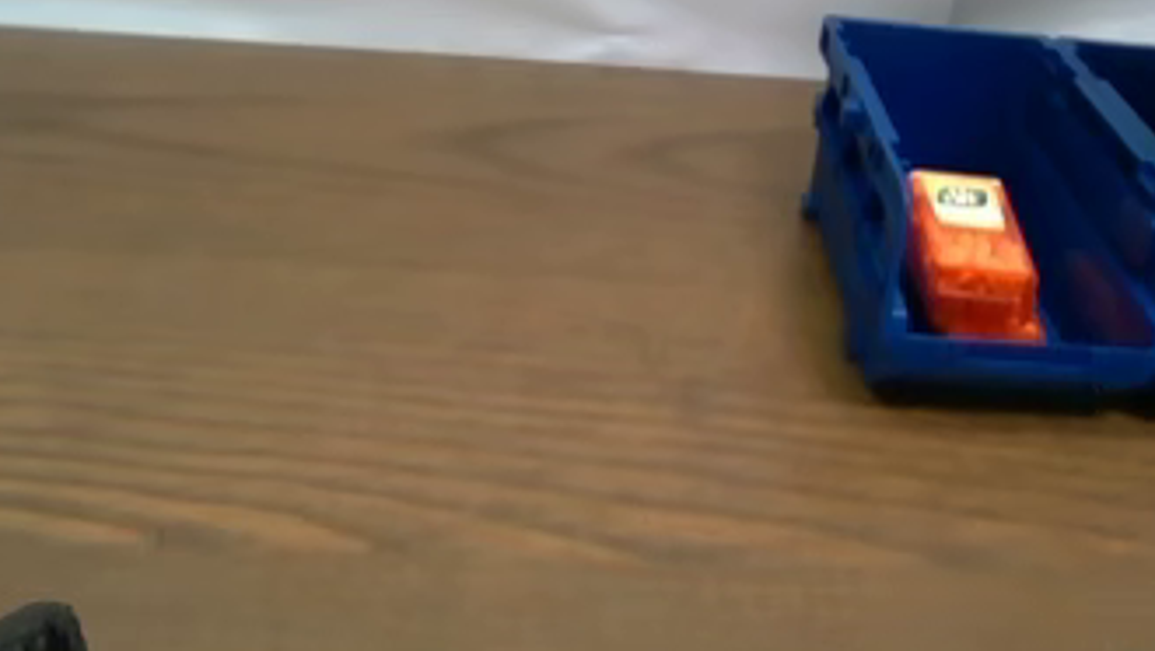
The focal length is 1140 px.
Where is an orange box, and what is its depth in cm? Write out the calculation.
Position in the image: (971, 250)
Edge pixels: (911, 257), (1030, 257)
Apparent span = 1030 - 911 = 119 px
Physical span ≈ 4.2 cm
Depth = focal length * physical span / apparent span = 1140 * 4.2 / 119 = 40.2 cm
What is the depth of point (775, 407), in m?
0.389
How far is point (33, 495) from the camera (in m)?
0.326
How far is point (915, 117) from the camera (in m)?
0.493
